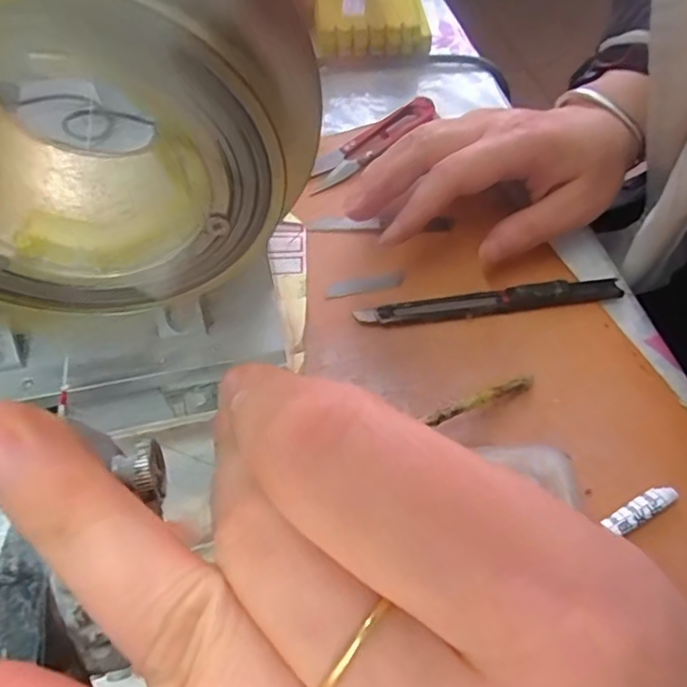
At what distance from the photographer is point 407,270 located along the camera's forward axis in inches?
12.10

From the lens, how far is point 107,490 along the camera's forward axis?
0.090 meters

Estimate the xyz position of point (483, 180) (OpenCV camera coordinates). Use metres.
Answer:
(0.069, -0.080, 0.277)

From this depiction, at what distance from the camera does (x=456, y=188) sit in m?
0.275

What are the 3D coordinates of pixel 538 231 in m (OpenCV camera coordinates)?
(0.099, -0.056, 0.283)

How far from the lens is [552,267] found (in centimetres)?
30.2

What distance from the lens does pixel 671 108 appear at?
246mm

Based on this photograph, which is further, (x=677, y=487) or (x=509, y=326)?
(x=509, y=326)

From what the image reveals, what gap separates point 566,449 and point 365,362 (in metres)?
0.099

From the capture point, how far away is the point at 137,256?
0.524ft

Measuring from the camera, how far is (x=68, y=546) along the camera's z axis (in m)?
0.086

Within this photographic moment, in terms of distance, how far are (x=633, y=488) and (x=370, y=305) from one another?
0.484 feet

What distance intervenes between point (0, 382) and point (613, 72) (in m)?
0.347

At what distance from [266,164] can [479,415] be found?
0.537 feet

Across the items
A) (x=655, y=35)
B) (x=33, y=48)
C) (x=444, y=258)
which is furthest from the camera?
(x=444, y=258)

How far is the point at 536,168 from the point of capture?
28.1cm

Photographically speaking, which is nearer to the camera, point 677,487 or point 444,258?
point 677,487

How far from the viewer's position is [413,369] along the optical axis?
10.75 inches

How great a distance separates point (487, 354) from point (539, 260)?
0.067m

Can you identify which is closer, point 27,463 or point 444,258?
point 27,463

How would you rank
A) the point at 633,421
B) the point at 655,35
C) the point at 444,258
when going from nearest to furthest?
the point at 655,35, the point at 633,421, the point at 444,258

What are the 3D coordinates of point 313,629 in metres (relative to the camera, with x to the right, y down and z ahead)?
(-0.004, 0.038, 0.077)

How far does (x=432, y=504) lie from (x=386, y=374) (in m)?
0.199
